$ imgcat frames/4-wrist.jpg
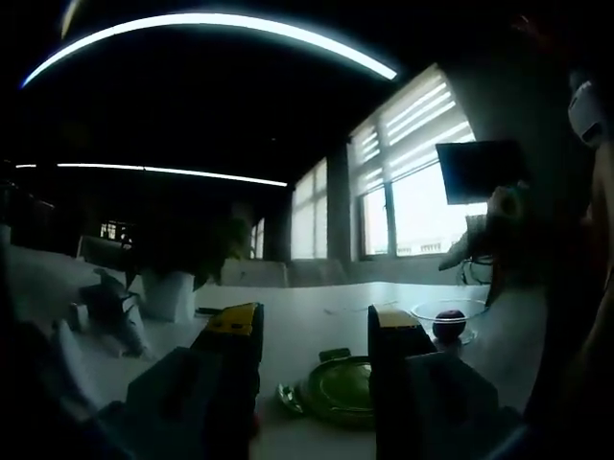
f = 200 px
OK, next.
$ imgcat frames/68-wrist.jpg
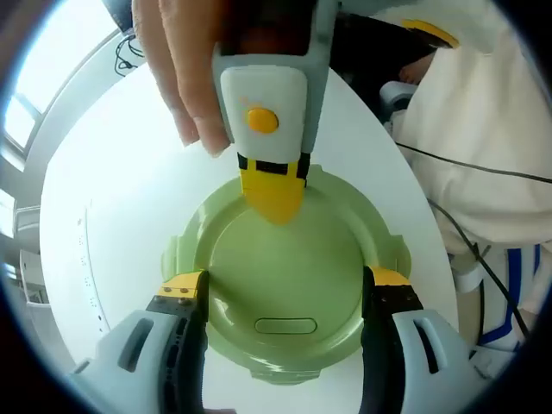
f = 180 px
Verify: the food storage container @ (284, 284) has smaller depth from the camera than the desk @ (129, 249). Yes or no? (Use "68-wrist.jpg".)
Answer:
yes
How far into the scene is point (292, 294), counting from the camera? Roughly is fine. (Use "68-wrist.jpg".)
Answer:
Estimated at 0.1 m.
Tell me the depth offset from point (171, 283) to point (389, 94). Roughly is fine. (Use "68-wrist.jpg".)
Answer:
About 0.3 m.
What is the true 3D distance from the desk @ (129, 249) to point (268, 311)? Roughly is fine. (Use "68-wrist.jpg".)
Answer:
About 0.2 m apart.
